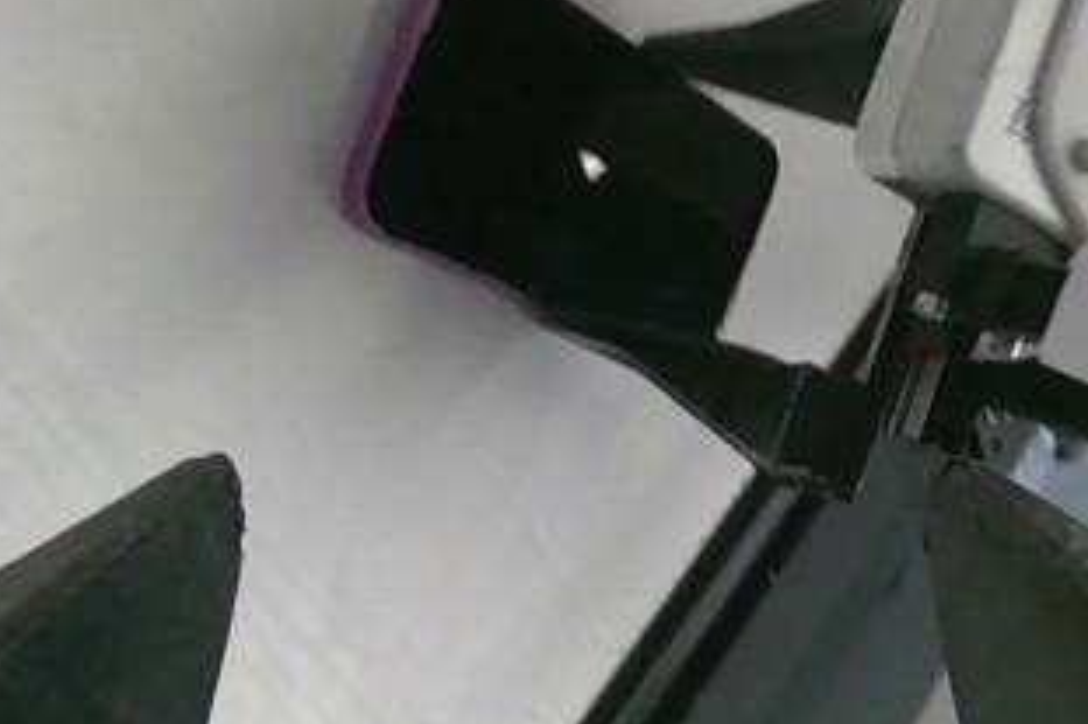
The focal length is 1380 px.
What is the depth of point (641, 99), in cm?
35.7
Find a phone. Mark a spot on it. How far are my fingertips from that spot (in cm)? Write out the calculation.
Where the fingertips would meet: pixel (580, 488), depth ≈ 14.9 cm
Phone: pixel (530, 152), depth ≈ 33.0 cm
Ahead = object depth - fingertip depth = 33.0 - 14.9 = 18.1 cm
Right of the fingertips ≈ -1.4 cm
Down from the fingertips ≈ -6.0 cm
Straight-line distance = √(ahead² + right² + down²) = √(18.1² + (-1.4)² + (-6.0)²) = 19.1 cm
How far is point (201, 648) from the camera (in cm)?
13.6
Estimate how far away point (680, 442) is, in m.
0.409
